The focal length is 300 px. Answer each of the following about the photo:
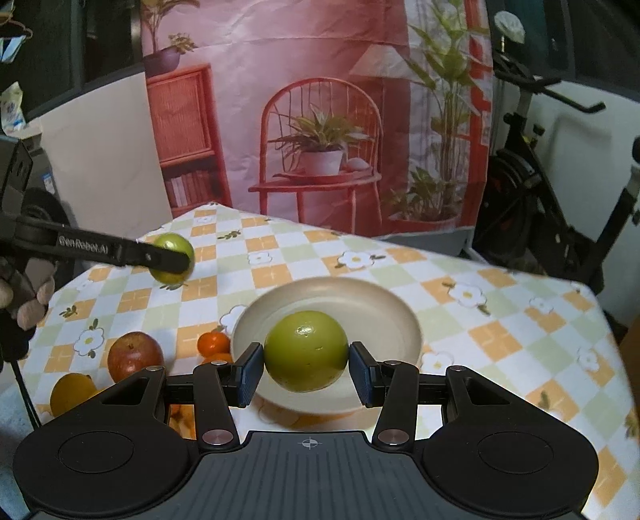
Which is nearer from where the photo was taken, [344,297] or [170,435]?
[170,435]

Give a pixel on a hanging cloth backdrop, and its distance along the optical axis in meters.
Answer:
[320, 119], 0.853 meters

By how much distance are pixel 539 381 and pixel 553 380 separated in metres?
0.021

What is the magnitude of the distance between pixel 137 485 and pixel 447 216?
4.243ft

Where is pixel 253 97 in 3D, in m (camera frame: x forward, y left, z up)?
(0.774, 0.160, 0.552)

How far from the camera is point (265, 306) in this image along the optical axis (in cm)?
35.4

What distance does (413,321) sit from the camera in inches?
11.95

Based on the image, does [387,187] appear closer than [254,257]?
No

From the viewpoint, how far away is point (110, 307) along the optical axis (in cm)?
39.3

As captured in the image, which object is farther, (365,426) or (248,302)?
(248,302)

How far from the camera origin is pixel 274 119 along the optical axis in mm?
825

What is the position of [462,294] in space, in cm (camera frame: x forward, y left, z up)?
(37.3, -21.5, -2.0)

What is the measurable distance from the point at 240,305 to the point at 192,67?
0.767 m

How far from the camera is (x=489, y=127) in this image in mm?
926

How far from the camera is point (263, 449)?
0.180 feet

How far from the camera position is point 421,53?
0.751m

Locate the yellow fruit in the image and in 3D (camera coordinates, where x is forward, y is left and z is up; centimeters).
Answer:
[72,393], at (20.3, 22.3, -10.9)

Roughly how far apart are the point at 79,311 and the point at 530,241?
4.830 ft

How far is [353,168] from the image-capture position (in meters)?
0.965
